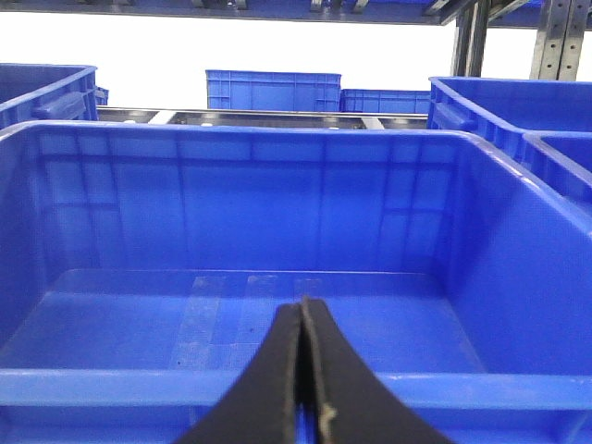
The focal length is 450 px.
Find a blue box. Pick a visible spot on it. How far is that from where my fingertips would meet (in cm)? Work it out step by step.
Where the fingertips would meet: at (302, 335), depth ≈ 11.7 cm
Blue box: at (233, 90), depth ≈ 113.1 cm
Ahead = object depth − fingertip depth = 113.1 − 11.7 = 101.4 cm
Right of the fingertips ≈ -16.5 cm
Down from the fingertips ≈ -33.6 cm
Total distance = √(ahead² + right² + down²) = √(101.4² + (-16.5)² + (-33.6)²) = 108.1 cm
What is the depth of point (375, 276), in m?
0.465
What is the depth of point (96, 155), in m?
0.412
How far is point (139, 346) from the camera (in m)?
0.364
